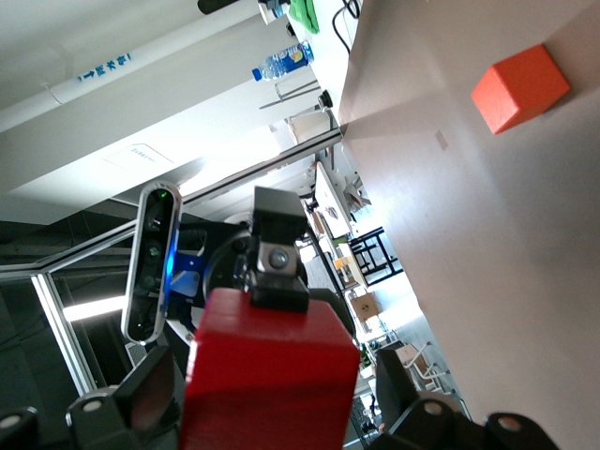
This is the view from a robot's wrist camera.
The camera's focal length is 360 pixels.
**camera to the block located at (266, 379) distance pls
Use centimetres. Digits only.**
11.8

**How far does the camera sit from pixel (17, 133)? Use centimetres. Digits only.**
249.0

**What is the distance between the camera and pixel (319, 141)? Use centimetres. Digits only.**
123.3

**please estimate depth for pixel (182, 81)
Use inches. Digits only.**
97.0

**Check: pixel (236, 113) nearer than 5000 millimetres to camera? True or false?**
True

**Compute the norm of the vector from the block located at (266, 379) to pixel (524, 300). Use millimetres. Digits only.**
540

